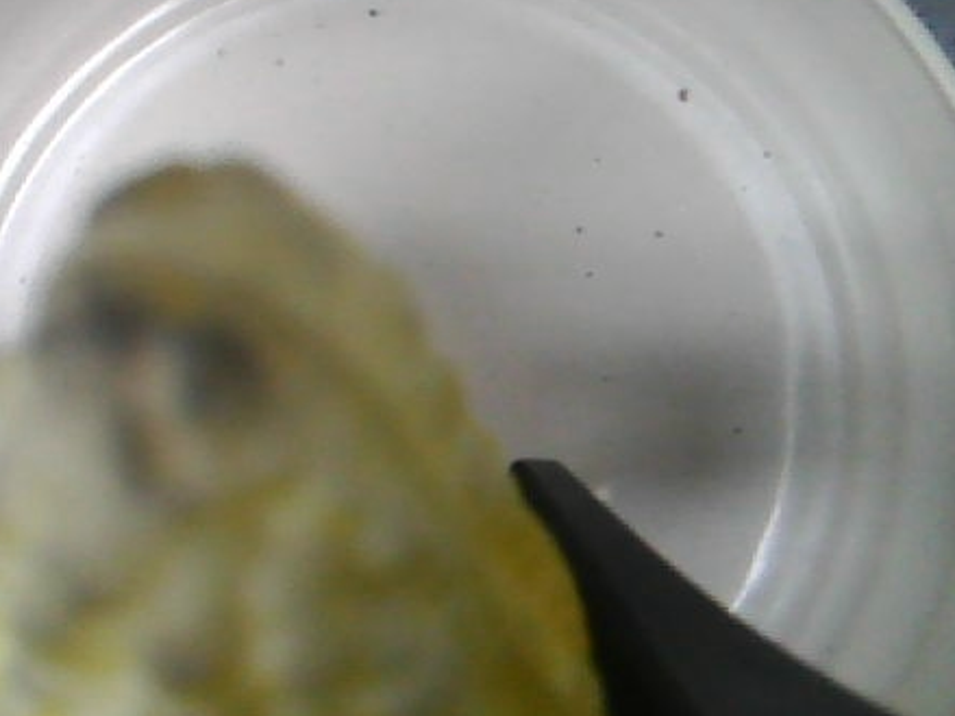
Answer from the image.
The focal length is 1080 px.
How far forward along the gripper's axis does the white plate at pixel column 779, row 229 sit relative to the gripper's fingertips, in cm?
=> 7.0
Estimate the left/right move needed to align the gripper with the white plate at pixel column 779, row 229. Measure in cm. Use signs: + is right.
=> 7.8
